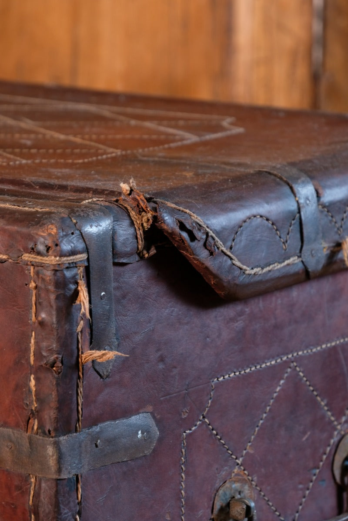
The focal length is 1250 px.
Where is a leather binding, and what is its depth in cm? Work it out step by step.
Location: (305, 216)
Edge pixels: (292, 167), (319, 273)
Apparent size = sqrt((319 - 292)**2 + (273 - 167)**2) = 109 px
True size ~ 9.0 cm
Distance = focal length * true size / apparent size = 1250 * 9.0 / 109 = 103.2 cm
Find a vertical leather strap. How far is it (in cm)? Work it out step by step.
Location: (99, 278)
Edge pixels: (91, 204), (107, 376)
Apparent size = sqrt((107 - 91)**2 + (376 - 204)**2) = 173 px
True size ~ 12.3 cm
Distance = focal length * true size / apparent size = 1250 * 12.3 / 173 = 88.9 cm
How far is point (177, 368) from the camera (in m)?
0.968
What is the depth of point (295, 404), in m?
1.078
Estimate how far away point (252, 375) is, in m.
1.036
